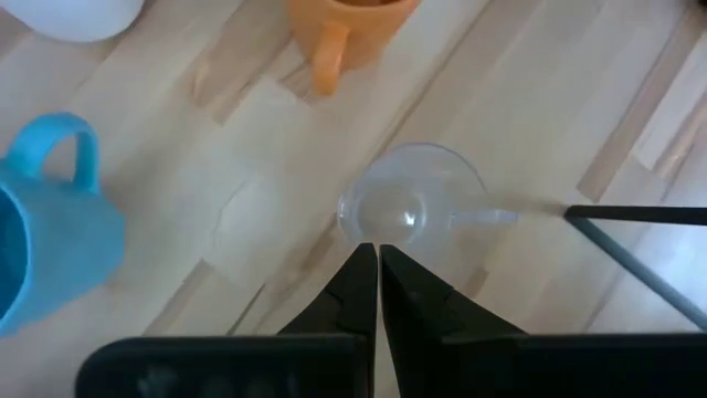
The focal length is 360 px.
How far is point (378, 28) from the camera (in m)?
0.185
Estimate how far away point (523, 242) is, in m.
0.276
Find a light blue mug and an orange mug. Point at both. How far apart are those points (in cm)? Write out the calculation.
Light blue mug: at (62, 227), depth ≈ 16.1 cm
Orange mug: at (345, 29), depth ≈ 17.9 cm
Offset across the image ≈ 16.1 cm
Depth offset = 17.9 - 16.1 = 1.8 cm
Straight-line distance = √(offset across the image² + depth offset²) = √(16.1² + 1.8²) = 16.2 cm
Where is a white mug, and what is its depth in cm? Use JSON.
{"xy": [84, 21], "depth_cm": 20.8}
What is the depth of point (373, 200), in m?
0.261
